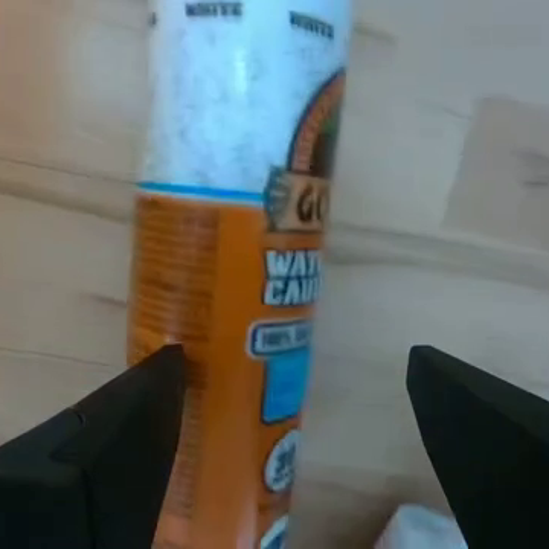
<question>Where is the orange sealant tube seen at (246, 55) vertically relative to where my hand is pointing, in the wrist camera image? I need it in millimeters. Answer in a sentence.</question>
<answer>Seen from the wrist camera, the orange sealant tube seen at (246, 55) sits off the gripper axis vertically, at 62 millimetres up.</answer>
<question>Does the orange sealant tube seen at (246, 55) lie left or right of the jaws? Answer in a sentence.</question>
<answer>To reach the orange sealant tube seen at (246, 55), the hand has to go left.</answer>
